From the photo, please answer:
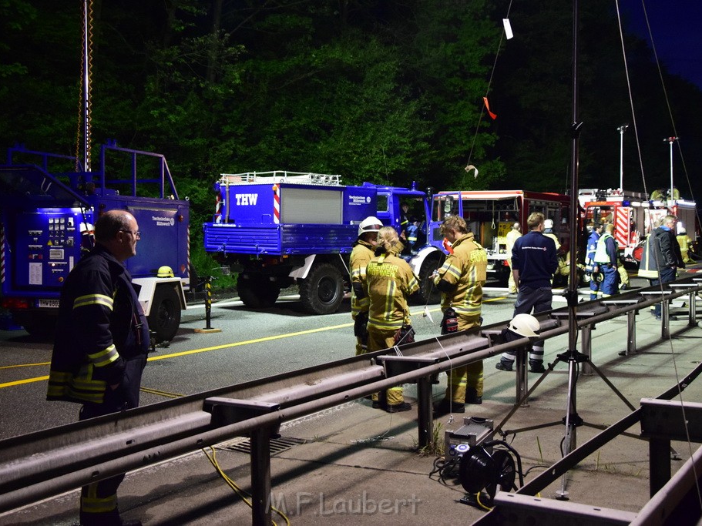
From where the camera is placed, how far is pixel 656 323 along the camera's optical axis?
14533mm

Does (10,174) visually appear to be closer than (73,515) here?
No

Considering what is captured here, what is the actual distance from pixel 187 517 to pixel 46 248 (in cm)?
803

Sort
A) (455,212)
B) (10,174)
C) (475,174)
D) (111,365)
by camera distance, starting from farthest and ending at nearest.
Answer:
(455,212) > (10,174) > (475,174) > (111,365)

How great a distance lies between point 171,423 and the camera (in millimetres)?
3836

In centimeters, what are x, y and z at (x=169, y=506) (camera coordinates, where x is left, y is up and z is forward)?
(116, -156, 501)

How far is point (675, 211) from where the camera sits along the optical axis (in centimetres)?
2947

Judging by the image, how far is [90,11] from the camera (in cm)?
1572

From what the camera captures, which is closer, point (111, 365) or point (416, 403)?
point (111, 365)

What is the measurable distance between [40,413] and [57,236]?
4836 mm

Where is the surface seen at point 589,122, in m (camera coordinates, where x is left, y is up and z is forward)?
(-15.24, 9.03, 50.49)

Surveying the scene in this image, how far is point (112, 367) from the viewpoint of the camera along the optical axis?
4.22m

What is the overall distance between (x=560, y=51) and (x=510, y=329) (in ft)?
135

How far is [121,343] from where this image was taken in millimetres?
4380

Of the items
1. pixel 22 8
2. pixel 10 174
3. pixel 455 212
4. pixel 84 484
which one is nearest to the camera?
pixel 84 484

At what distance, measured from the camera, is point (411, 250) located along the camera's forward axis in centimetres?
1816

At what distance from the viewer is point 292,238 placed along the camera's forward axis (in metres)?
15.6

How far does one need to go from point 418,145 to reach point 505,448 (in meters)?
24.8

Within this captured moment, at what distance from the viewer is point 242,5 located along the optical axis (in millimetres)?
27708

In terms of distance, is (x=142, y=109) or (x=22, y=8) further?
(x=142, y=109)

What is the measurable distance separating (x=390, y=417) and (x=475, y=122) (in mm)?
27773

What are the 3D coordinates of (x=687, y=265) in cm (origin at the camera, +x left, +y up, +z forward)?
(-1434, -10, 3363)

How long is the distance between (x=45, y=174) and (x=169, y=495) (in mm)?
7012
